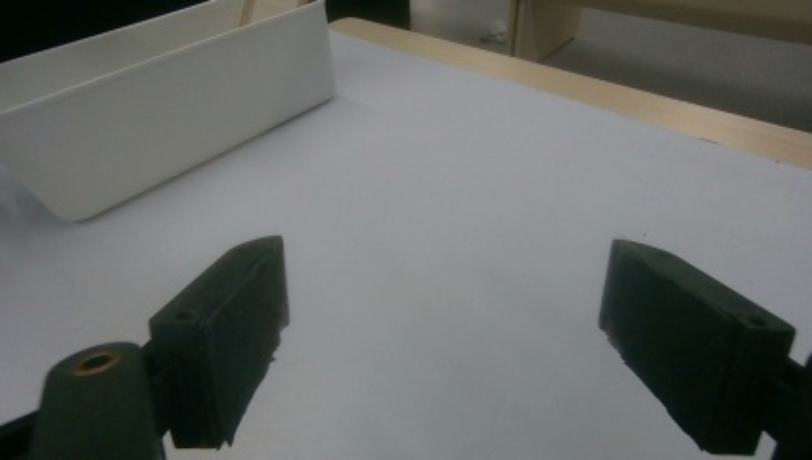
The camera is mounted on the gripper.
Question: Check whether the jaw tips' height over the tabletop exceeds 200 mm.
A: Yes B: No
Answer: B

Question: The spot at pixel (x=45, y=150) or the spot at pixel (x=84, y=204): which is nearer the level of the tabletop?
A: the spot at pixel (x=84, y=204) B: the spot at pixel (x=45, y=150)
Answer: A

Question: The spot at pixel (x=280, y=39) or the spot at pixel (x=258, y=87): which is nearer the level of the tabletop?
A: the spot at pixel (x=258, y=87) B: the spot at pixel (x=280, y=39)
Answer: A

